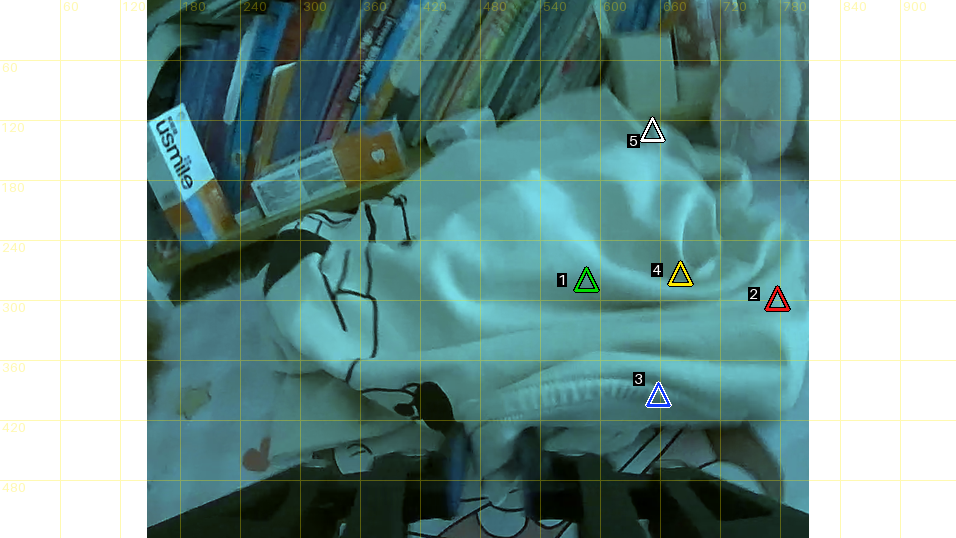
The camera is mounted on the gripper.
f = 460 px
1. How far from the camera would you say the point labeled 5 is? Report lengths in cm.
31.3 centimeters
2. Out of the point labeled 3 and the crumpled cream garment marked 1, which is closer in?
the point labeled 3
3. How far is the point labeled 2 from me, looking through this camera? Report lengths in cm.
16.5 centimeters
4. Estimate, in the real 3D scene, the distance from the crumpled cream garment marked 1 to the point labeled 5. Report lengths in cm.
18.7 centimeters
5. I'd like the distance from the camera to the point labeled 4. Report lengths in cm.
18.5 centimeters
